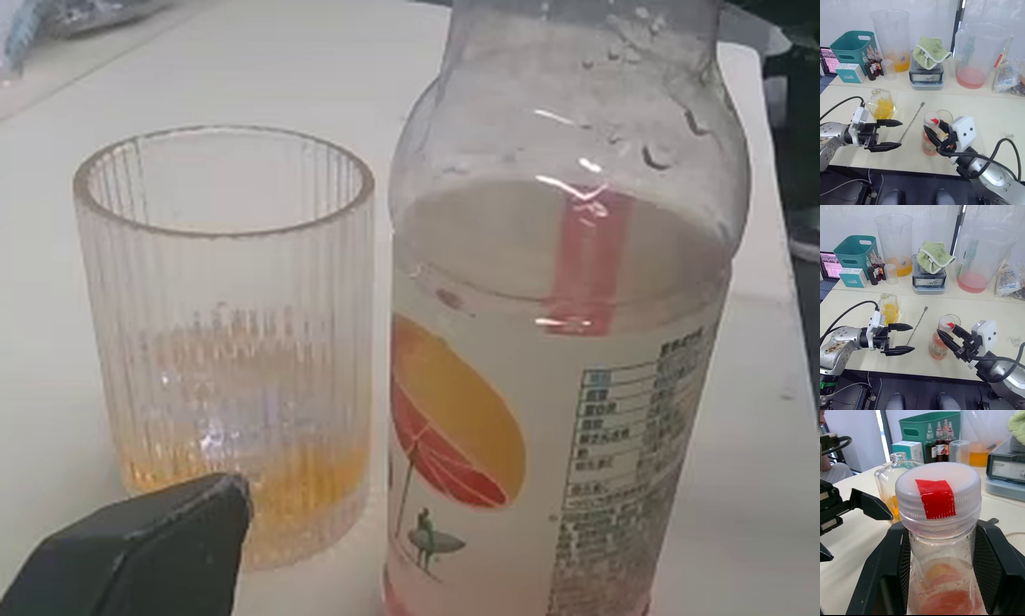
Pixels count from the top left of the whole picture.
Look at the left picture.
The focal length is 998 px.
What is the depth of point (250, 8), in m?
0.69
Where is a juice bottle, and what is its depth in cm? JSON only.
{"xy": [549, 403], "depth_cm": 17.9}
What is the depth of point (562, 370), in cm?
17.5
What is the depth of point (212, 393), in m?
0.23
